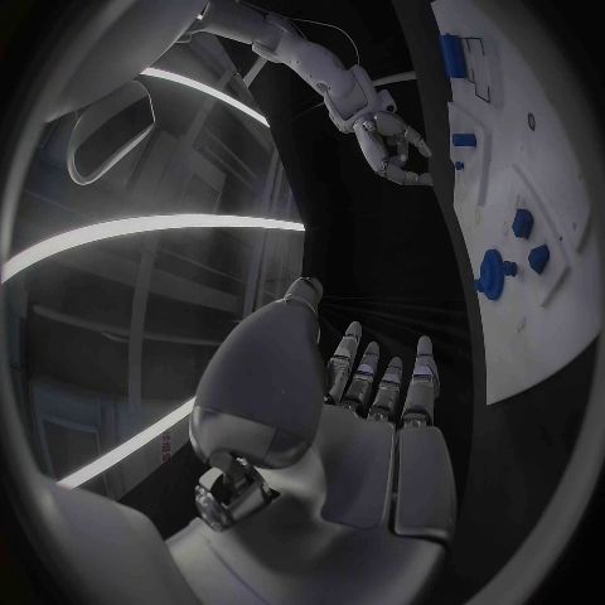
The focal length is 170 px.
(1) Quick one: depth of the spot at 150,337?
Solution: It's about 1.59 m away.
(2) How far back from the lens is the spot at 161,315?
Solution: The spot at 161,315 sits about 1.72 m away.
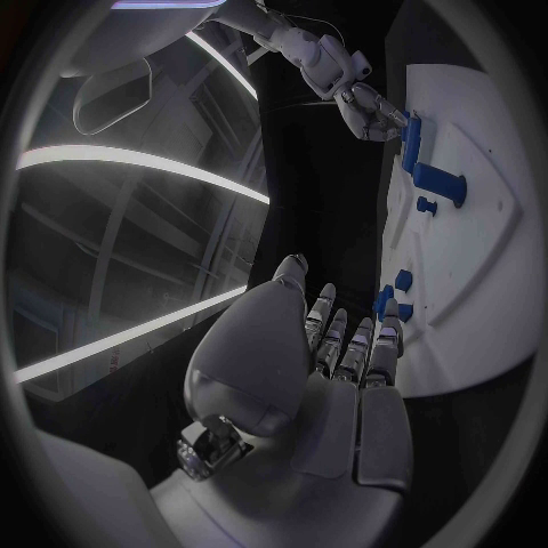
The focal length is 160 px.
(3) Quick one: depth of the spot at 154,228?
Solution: It's about 1.82 m away.
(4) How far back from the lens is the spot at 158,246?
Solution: The spot at 158,246 sits about 1.92 m away.
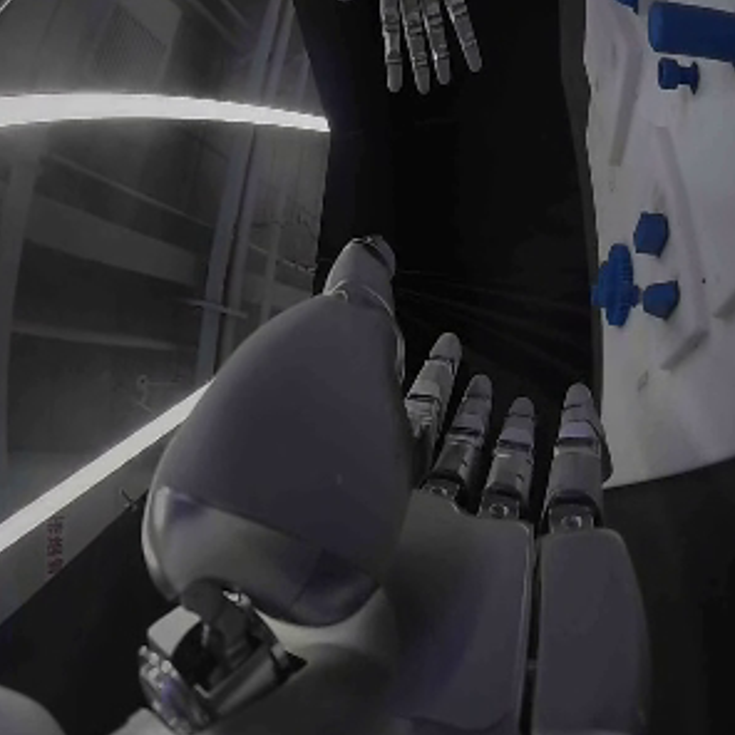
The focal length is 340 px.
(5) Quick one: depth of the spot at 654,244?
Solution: It's about 0.13 m away.
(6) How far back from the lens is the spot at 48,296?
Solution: The spot at 48,296 sits about 1.55 m away.
